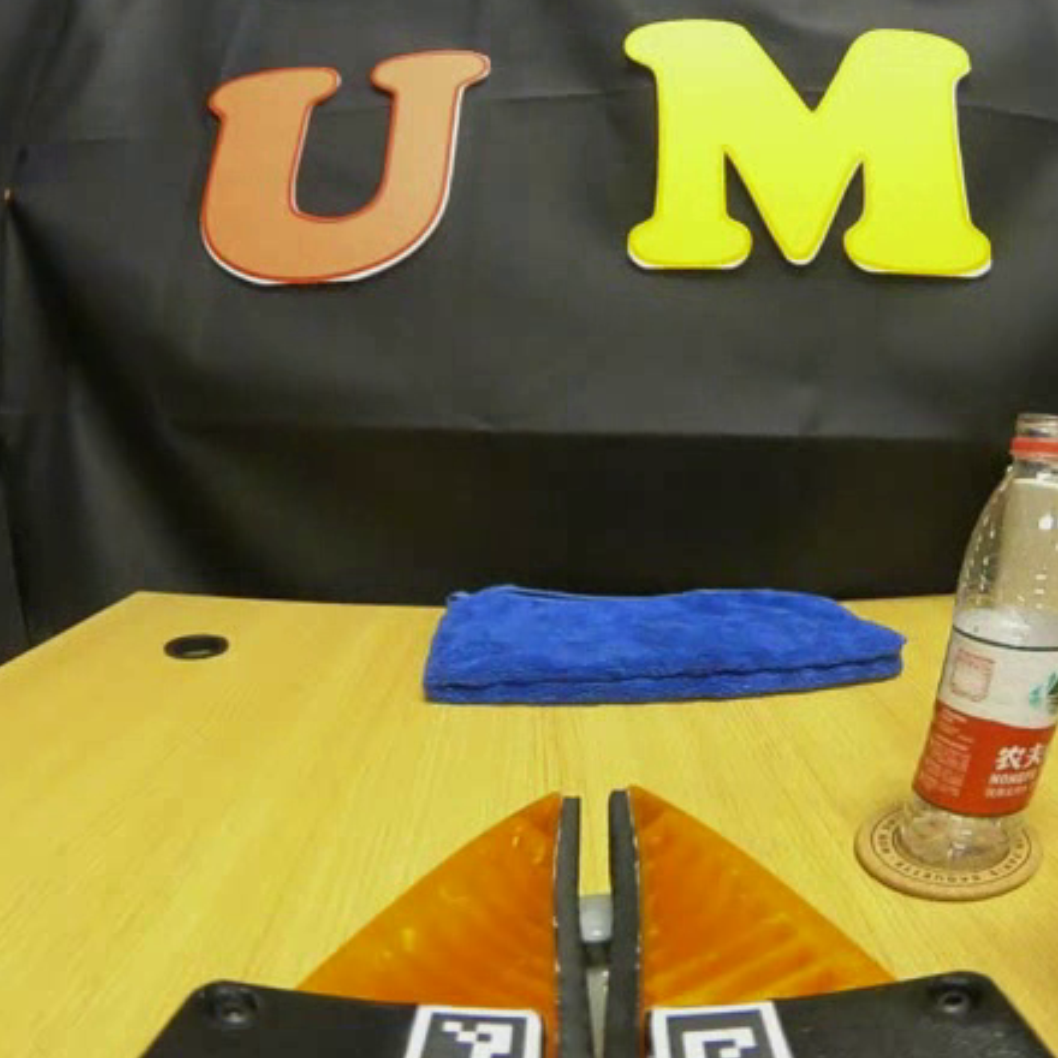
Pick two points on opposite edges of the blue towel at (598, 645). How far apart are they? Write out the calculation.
True size ≈ 32.0 cm
Endpoints: (431, 645), (900, 645)
Size in the image = 900 - 431 = 469 px
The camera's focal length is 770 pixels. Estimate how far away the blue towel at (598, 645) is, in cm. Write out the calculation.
Depth = focal length × true size / size in the image = 770 × 32.0 / 469 = 52.5 cm
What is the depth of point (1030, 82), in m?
0.576
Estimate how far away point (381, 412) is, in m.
0.650
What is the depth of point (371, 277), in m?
0.650
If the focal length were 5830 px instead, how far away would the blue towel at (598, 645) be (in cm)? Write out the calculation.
Depth = focal length × true size / size in the image = 5830 × 32.0 / 469 = 397.8 cm
